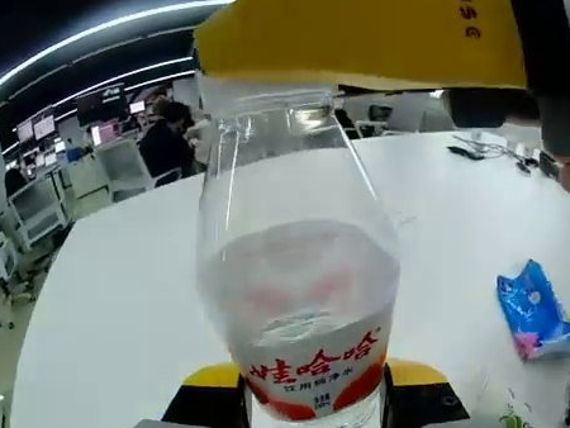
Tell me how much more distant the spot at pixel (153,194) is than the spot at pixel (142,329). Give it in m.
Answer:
The gap is 0.475 m.
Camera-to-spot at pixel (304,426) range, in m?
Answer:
Roughly 0.079 m.
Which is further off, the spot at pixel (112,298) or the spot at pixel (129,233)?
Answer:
Probably the spot at pixel (129,233).
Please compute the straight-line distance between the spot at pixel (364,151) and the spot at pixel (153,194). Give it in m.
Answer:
~0.704 m
